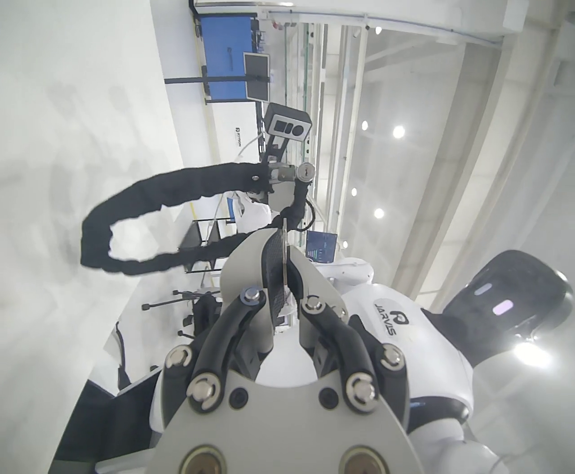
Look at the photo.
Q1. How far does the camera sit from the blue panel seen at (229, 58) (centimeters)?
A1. 311 cm

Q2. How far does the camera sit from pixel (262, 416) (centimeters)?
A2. 5 cm

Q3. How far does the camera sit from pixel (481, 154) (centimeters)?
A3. 309 cm

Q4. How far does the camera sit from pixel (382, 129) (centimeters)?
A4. 391 cm

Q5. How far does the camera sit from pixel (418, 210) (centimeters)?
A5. 389 cm

